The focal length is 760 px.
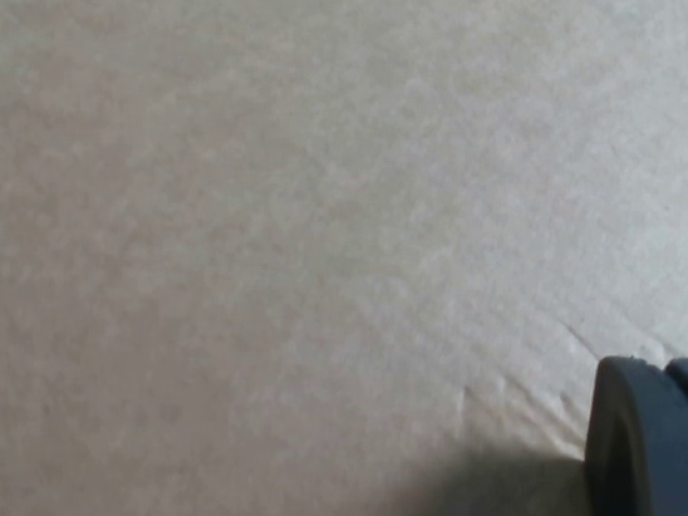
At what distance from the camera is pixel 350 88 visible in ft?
0.515

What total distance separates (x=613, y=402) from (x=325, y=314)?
49 millimetres

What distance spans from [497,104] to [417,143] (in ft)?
0.065

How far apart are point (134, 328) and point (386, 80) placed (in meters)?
0.072

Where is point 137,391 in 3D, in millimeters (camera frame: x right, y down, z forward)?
(-32, 21, 121)

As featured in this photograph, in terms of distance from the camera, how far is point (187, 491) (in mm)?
113

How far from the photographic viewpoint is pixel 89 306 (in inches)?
4.99

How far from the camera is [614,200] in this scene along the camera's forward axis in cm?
14.3

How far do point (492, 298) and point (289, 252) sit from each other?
37 mm

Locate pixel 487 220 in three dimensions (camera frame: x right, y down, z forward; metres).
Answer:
(0.027, -0.007, 0.141)

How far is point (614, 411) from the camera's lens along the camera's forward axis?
103mm

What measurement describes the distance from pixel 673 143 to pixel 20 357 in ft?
0.411

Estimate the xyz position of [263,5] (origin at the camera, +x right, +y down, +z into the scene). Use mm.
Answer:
(-17, -53, 162)

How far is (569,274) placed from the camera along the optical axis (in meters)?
0.134

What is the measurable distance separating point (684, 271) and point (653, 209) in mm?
14

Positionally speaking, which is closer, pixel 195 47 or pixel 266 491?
pixel 266 491

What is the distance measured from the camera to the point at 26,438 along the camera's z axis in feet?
0.378

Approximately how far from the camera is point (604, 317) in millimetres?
130

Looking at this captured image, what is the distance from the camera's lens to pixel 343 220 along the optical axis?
0.142 meters

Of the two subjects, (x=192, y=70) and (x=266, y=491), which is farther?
(x=192, y=70)
